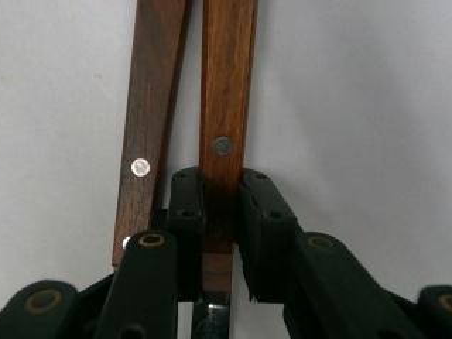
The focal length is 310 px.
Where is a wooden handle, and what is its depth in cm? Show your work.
Position in the image: (161, 14)
Endpoints: (126, 129), (168, 134)
Apparent size = sqrt((168 - 126)^2 + (134 - 129)^2) = 42 px
True size: about 1.3 cm
Depth = focal length * true size / apparent size = 310 * 1.3 / 42 = 9.6 cm
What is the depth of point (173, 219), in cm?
6.9
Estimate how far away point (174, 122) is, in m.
0.103
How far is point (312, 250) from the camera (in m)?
0.064
